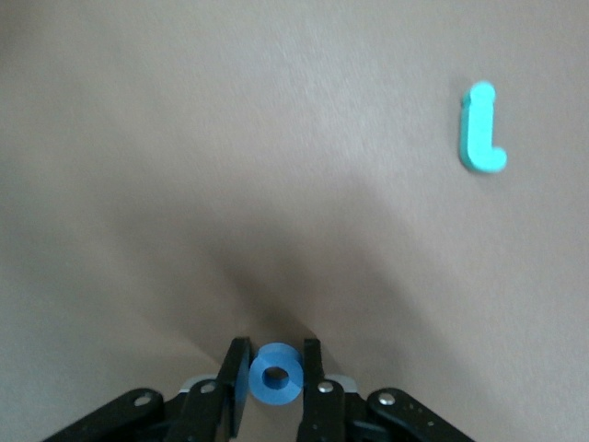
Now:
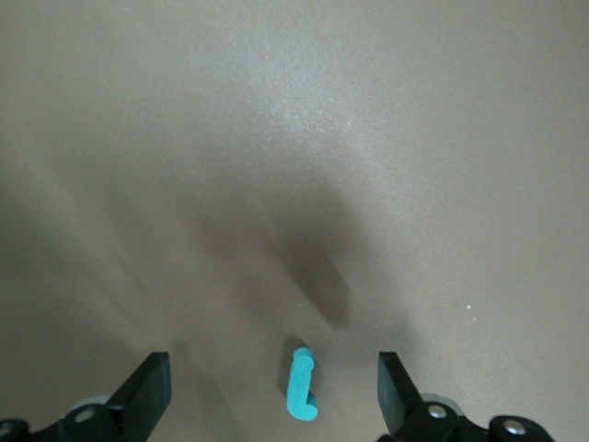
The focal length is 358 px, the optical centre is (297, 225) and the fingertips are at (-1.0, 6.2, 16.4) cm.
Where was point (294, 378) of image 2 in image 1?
[473, 115]
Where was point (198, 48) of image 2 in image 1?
out of view
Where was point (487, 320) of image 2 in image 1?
out of view
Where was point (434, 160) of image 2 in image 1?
out of view
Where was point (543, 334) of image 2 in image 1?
out of view
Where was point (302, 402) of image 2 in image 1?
[486, 146]
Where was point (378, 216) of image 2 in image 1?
out of view
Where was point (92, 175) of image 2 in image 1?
out of view
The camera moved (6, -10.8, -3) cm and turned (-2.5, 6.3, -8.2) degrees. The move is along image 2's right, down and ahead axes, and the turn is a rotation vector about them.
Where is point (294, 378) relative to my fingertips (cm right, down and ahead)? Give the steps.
Same point in image 1: (473, 115)
Lens distortion: small
Corrected for the turn = (473, 115) rotated by (2.5, -6.3, 8.2) degrees = (443, 126)
Parallax in y = 126 − 378 = -252 px
Pixels from centre = 126 − 225 = -99 px
Depth = (focal length × move down − pixels from centre × move ahead) / parallax = (358 × (-10.8) − (-99) × (-3)) / (-252) = (-3866.4 − 297) / (-252) = -4163.4 / (-252) = 16.5 cm
Right of the camera = (x − centre x) × depth / focal length = (294 − 297) × 16.5 / 358 = -0.1 cm
Down from the camera = (y − centre y) × depth / focal length = (378 − 225) × 16.5 / 358 = 7.1 cm
Offset = (right, down, depth) − fingertips = (-0.1, 7.1, 16.5) − (-1.0, 6.2, 16.4) = (0.9, 0.9, 0.1) cm
Between the fingers? yes
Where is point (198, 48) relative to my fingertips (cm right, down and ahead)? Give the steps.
Same point in image 1: out of view, so can't triangulate
Depth ≈ 14.7 cm
Right of the camera = (x − centre x) × depth / focal length = (198 − 297) × 14.7 / 358 = -4.1 cm
Down from the camera = (y − centre y) × depth / focal length = (48 − 225) × 14.7 / 358 = -7.3 cm
Offset = (right, down, depth) − fingertips = (-4.1, -7.3, 14.7) − (-1.0, 6.2, 16.4) = (-3.1, -13.5, -1.7) cm
Between the fingers? no
